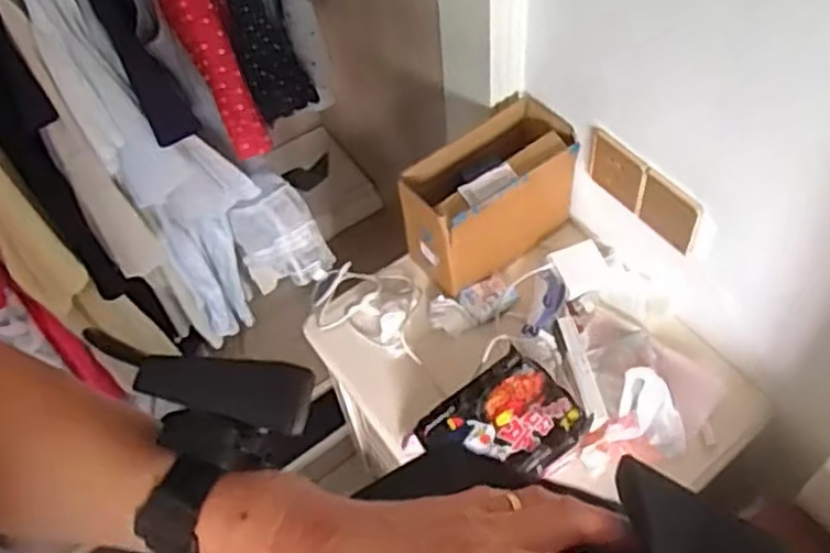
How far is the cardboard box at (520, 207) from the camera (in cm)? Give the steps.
Opposite edges: (409, 251), (575, 135)
Actual span ≈ 27.2 cm
Apparent span = sqrt((575 - 409)^2 + (251 - 135)^2) = 203 px
Focal length ≈ 760 px
Depth = focal length * actual span / apparent span = 760 * 27.2 / 203 = 101.8 cm
